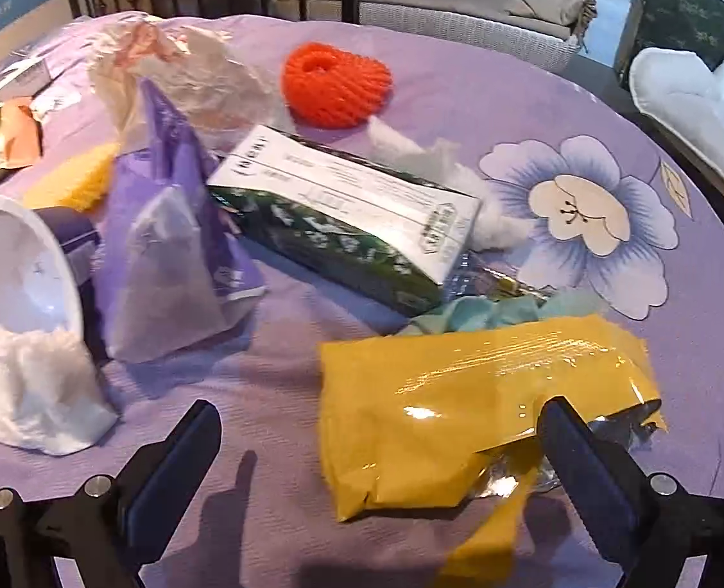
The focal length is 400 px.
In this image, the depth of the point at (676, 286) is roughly 6.9 in.
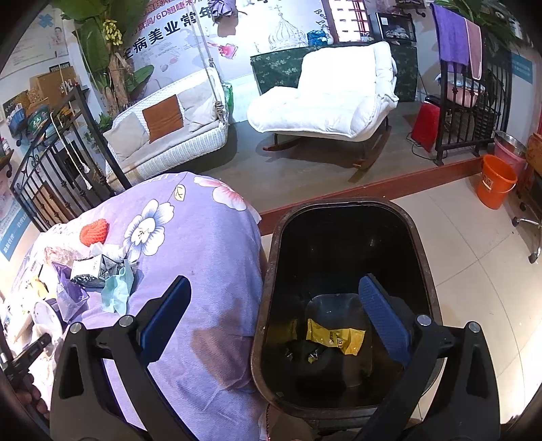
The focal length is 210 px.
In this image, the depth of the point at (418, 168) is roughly 40.3 in.
